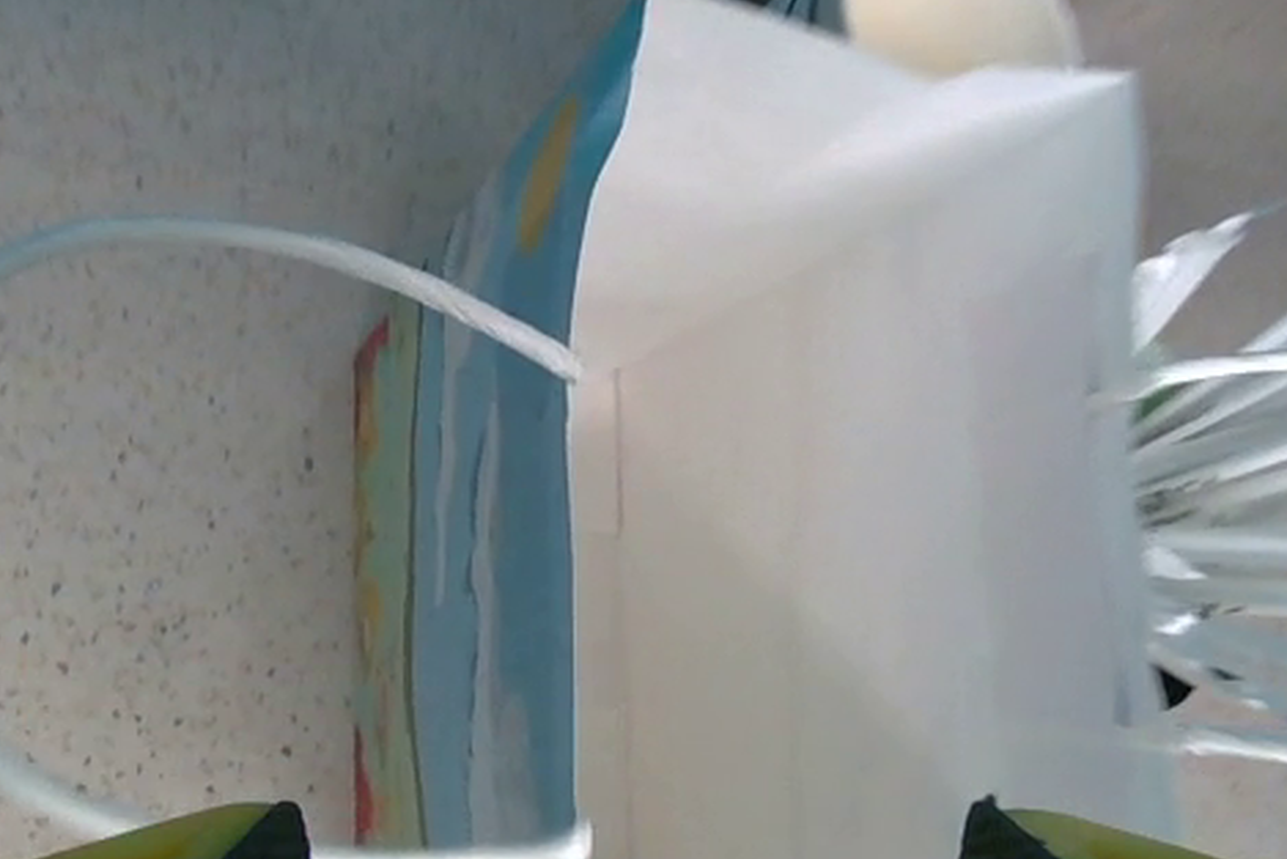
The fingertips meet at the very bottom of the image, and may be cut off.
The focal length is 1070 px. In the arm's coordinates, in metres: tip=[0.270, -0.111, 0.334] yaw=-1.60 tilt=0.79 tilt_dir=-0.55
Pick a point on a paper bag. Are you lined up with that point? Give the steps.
Paper bag: at (725, 533)
Going straight down, the gripper lands at: (241, 717)
Gap right in the picture ≈ 0.143 m
Gap up in the picture ≈ 0.062 m
Picture right, in the arm's axes = (cos(yaw), sin(yaw)) = (cos(-1.60), sin(-1.60)) = (-0.029, -1.000)
Picture up, in the arm's axes = (-sin(yaw), cos(yaw)) = (1.000, -0.029)
Move = gap right · picture right + gap up · picture up = 0.143 · (-0.029, -1.000) + 0.062 · (1.000, -0.029) = (0.058, -0.145) m
Target = tip + move = (0.270, -0.111) + (0.058, -0.145) = (0.328, -0.256) m
Length of the move = √(0.058² + (-0.145)²) = 0.156 m
Lined up (within 0.02 m)? 0.156 ≥ 0.02, so no
